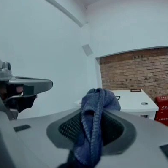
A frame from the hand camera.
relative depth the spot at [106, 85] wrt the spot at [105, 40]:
28.5cm.
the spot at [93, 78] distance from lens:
119.7cm.
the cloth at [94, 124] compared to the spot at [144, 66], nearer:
The cloth at [94, 124].
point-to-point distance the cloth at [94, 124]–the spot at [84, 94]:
99.9cm.
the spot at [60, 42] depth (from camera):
69.9cm.
